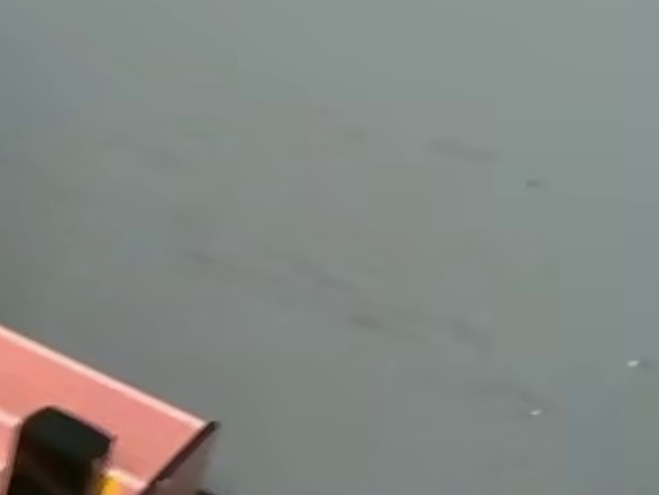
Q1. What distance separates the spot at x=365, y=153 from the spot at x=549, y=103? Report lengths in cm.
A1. Approx. 11 cm.

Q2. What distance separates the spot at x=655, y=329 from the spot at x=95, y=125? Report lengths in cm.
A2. Approx. 39 cm.

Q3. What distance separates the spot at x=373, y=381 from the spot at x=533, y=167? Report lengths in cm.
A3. Approx. 17 cm.

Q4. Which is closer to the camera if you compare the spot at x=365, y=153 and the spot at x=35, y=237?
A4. The spot at x=365, y=153.

